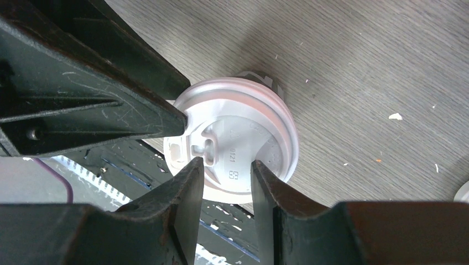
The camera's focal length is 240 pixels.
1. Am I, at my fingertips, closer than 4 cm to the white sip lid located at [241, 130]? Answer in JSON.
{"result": true}
